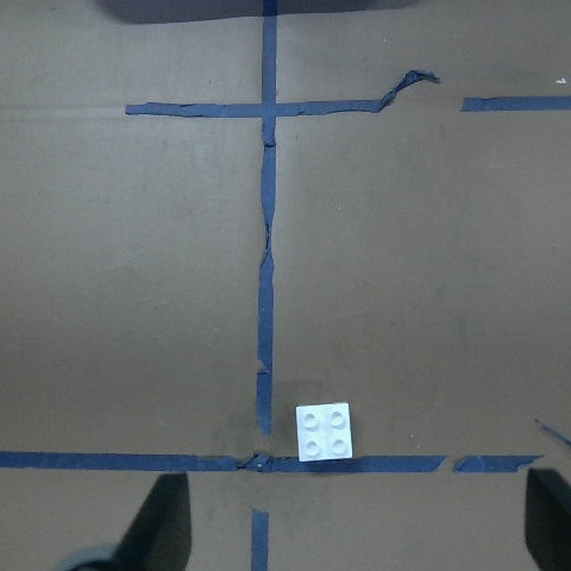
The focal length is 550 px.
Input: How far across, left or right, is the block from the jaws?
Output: left: 0.006 m
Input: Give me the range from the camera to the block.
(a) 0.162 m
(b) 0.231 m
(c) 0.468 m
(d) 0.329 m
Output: d
